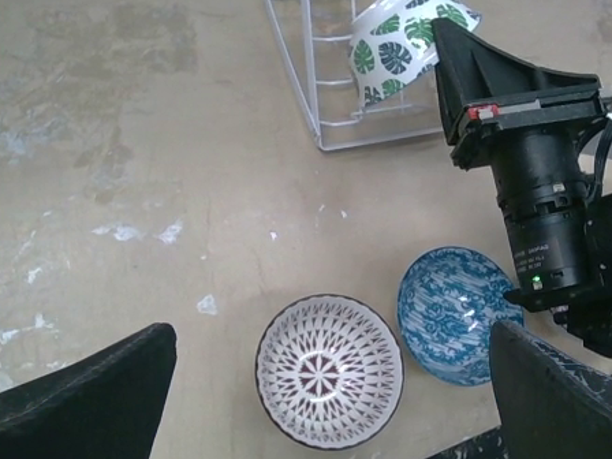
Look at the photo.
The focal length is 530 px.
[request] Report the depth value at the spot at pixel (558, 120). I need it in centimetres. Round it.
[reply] Somewhere near 33 cm.
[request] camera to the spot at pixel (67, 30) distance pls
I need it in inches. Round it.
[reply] 20 in.
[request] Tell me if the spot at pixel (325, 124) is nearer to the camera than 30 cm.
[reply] nope
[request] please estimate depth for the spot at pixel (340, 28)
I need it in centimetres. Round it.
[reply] I'd estimate 59 cm.
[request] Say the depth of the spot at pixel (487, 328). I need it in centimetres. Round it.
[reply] 47 cm.
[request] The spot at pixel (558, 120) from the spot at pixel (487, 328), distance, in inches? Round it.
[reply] Best guess: 8 in.
